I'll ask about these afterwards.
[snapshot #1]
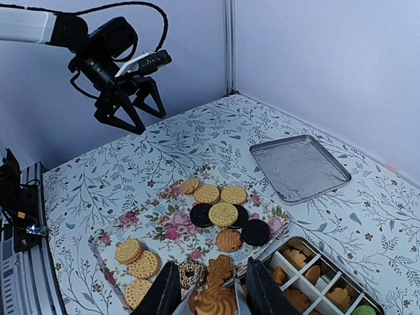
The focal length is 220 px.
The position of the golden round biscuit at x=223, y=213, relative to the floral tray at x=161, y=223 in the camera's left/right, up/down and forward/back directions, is 4.3 inches to the right, 0.9 inches up and 0.6 inches back.
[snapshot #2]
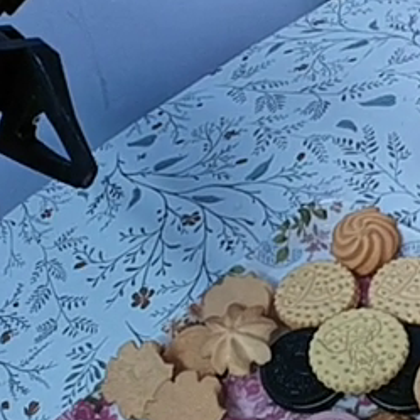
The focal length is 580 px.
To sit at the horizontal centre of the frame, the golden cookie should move left.
